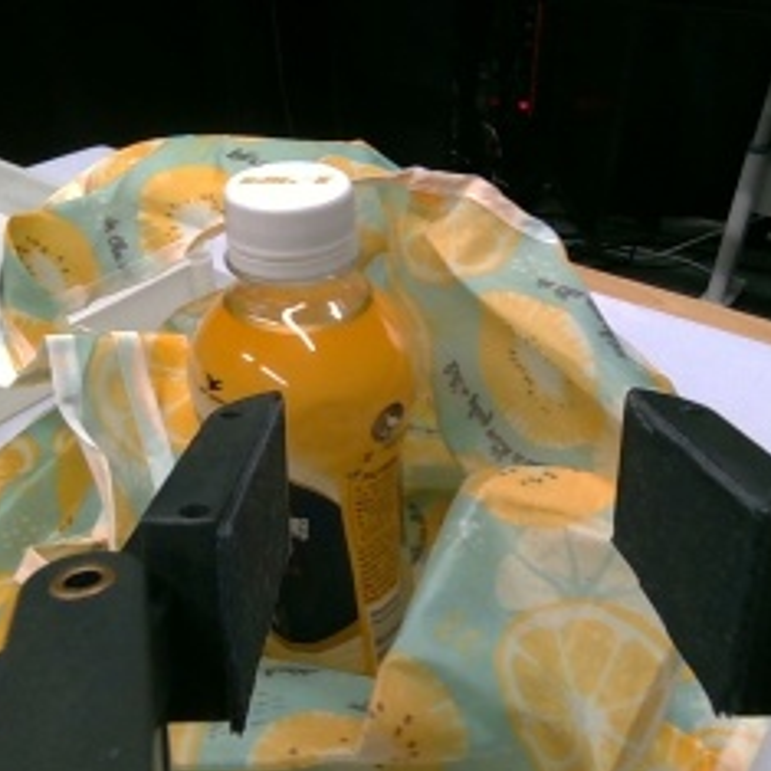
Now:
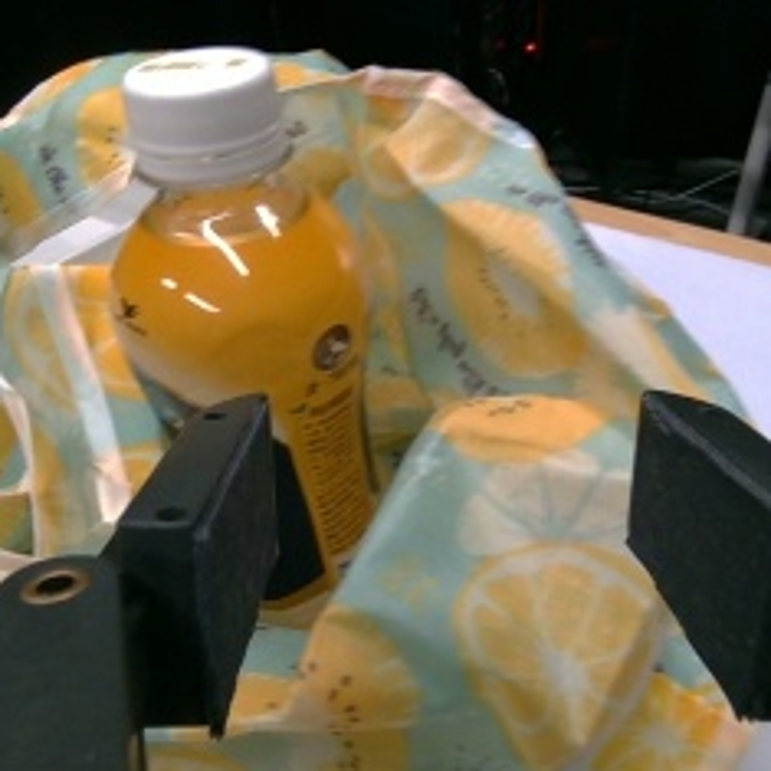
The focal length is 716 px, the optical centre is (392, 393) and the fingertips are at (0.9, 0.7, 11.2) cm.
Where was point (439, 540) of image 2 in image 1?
[481, 596]
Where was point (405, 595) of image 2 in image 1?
[454, 645]
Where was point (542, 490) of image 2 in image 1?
[568, 553]
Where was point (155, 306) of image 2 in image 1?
[236, 381]
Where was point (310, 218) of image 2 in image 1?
[372, 310]
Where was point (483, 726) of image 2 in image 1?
[513, 762]
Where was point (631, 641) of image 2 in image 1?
[646, 690]
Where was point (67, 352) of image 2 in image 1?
[140, 412]
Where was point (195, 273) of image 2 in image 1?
[270, 353]
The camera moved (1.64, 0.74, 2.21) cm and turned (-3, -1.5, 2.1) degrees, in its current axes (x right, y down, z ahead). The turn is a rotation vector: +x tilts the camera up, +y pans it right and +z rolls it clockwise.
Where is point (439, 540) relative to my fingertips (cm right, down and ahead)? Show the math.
Match in image 1: (481, 596)
Lens distortion: small
With the camera's turn undone = (481, 596) rotated by (3, 1.5, -2.1) degrees = (505, 553)
Parallax in x = 505 - 439 = 66 px
Pixels from centre = 505 - 392 = 113 px
Depth = (focal length * move right - pixels from centre * move ahead) / parallax = (716 * 1.64 - 113 * 2.21) / 66 = (1174.24 - 249.73) / 66 = 924.51 / 66 = 14.0 cm
Right of the camera = (x - centre x) * depth / focal length = (439 - 392) * 14.0 / 716 = 0.9 cm
Down from the camera = (y - centre y) * depth / focal length = (540 - 393) * 14.0 / 716 = 2.9 cm
From the fingertips = (right, down, depth) - fingertips = (0.9, 2.9, 14.0) - (0.9, 0.7, 11.2) = (0.0, 2.2, 2.8) cm
Between the fingers? no
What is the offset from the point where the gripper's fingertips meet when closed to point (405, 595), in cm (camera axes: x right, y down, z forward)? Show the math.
Match in image 1: (454, 645)
Lens distortion: small
With the camera's turn undone = (454, 645) rotated by (3, 1.5, -2.1) degrees = (480, 601)
Parallax in x = 480 - 405 = 75 px
Pixels from centre = 480 - 392 = 88 px
Depth = (focal length * move right - pixels from centre * move ahead) / parallax = (716 * 1.64 - 88 * 2.21) / 75 = (1174.24 - 194.48) / 75 = 979.76 / 75 = 13.1 cm
Right of the camera = (x - centre x) * depth / focal length = (405 - 392) * 13.1 / 716 = 0.2 cm
Down from the camera = (y - centre y) * depth / focal length = (595 - 393) * 13.1 / 716 = 3.7 cm
From the fingertips = (right, down, depth) - fingertips = (0.2, 3.7, 13.1) - (0.9, 0.7, 11.2) = (-0.7, 3.0, 1.9) cm
Between the fingers? no
